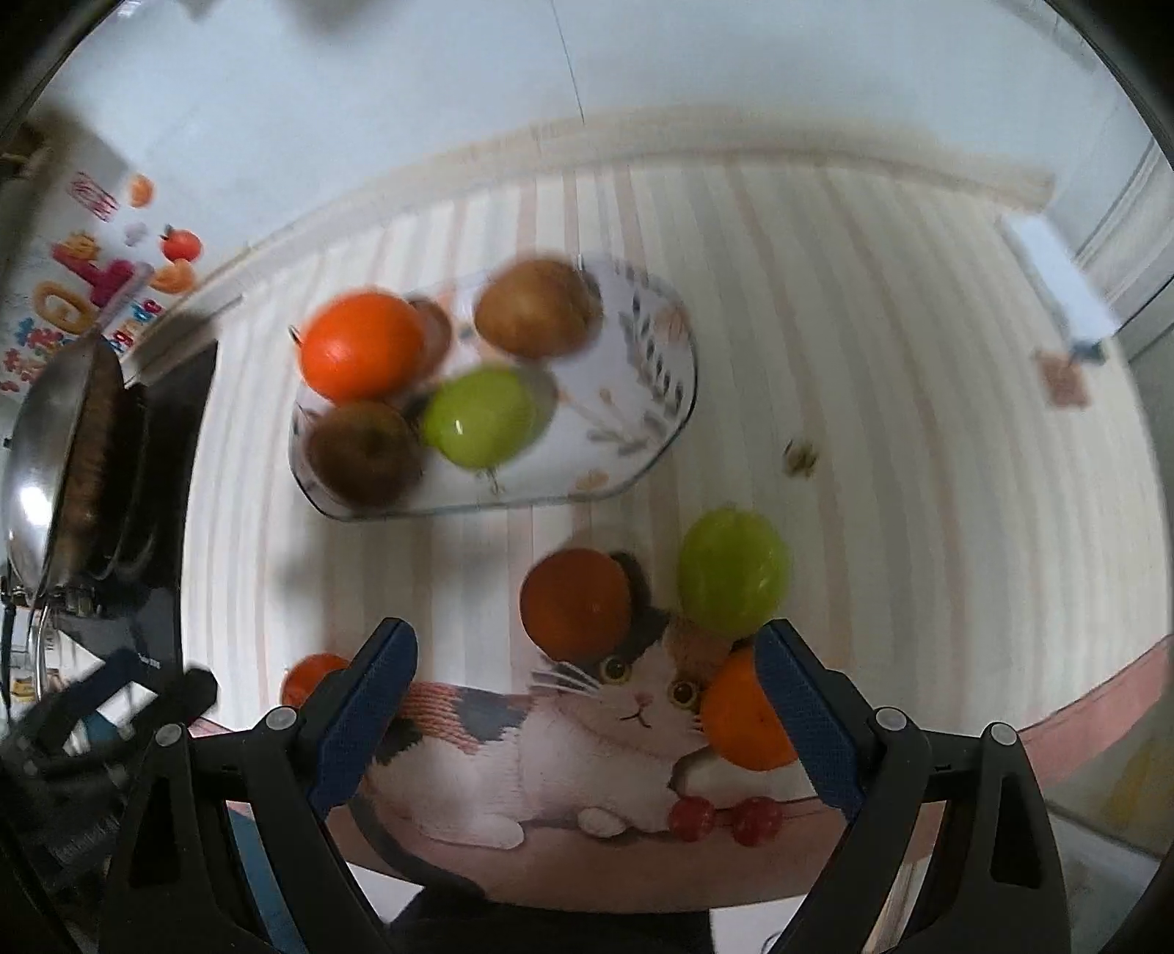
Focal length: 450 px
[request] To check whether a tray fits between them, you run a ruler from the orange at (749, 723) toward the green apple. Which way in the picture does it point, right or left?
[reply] left
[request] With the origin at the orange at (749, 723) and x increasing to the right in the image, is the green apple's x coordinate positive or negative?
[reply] negative
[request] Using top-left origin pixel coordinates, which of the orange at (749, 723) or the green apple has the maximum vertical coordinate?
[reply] the orange
